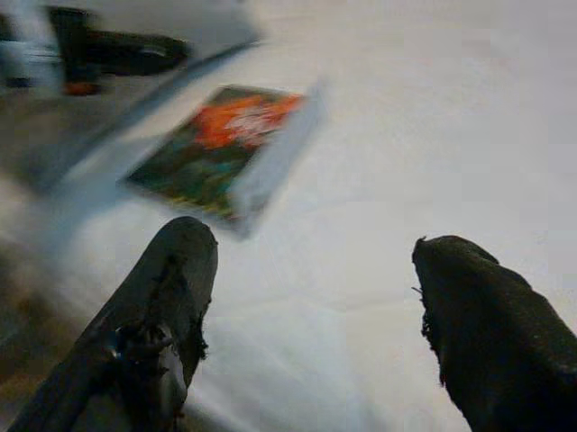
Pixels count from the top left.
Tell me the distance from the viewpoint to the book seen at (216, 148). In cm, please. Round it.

From the lens, the book seen at (216, 148) is about 38 centimeters away.

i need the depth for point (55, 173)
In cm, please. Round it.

Point (55, 173) lies at roughly 36 centimeters from the camera.

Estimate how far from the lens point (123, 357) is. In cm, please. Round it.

The z-distance from the camera to point (123, 357) is 6 centimeters.

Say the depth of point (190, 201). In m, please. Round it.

Point (190, 201) has a depth from the camera of 0.34 meters.

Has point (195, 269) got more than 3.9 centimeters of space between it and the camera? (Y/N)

Y

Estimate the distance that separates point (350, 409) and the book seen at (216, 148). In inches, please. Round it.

The Euclidean distance from point (350, 409) to the book seen at (216, 148) measures 10 inches.

